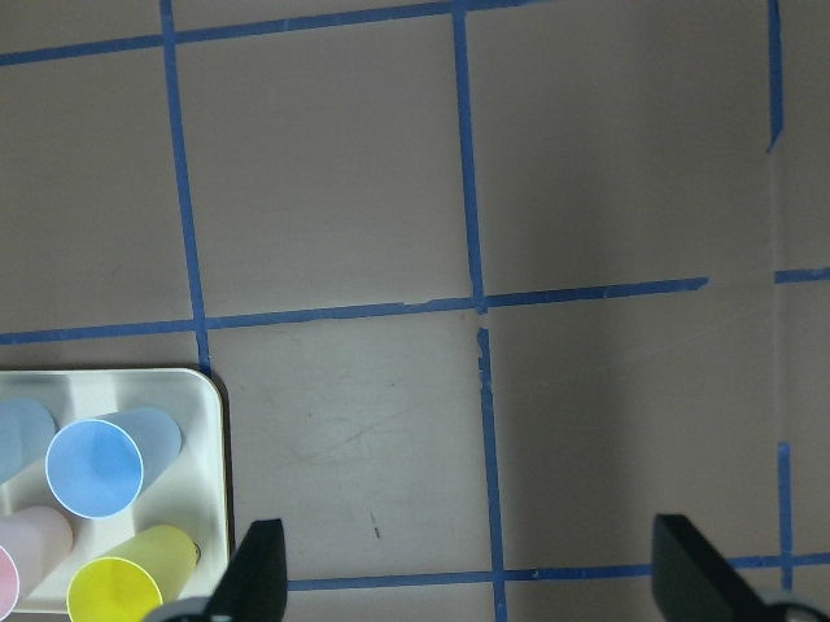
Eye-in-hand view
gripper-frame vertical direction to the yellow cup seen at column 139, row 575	Down
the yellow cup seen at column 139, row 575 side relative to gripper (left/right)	Left
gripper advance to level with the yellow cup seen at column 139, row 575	31.5cm
